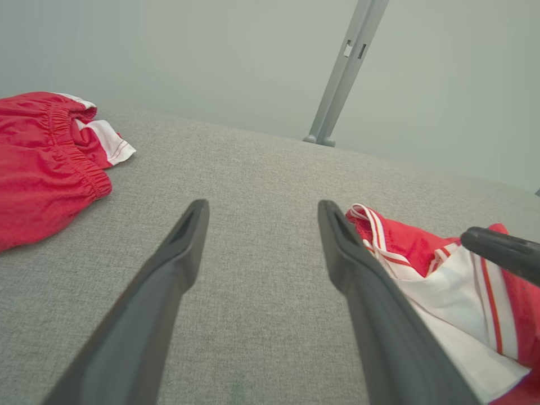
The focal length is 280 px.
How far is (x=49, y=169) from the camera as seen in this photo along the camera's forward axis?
0.665 feet

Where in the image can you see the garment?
[457, 293]

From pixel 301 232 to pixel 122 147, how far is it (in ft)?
0.66

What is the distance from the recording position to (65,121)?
252 millimetres

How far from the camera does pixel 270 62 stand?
0.65 m

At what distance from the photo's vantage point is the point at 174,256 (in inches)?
3.15

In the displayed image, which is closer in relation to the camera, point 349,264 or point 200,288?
point 349,264

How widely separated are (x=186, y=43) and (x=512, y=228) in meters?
0.69

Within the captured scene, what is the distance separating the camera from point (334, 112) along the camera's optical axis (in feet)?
2.47

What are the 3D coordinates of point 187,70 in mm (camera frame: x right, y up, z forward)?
(-194, 313, 624)

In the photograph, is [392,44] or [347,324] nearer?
[347,324]

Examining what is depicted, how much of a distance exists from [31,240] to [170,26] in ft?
1.82

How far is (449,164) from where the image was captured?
0.92 metres

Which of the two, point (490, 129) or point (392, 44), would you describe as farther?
point (490, 129)

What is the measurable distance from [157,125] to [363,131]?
625 millimetres

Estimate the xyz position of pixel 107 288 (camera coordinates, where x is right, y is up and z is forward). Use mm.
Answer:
(-110, -58, 181)

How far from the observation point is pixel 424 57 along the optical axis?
683 millimetres

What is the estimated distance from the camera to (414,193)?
0.39m
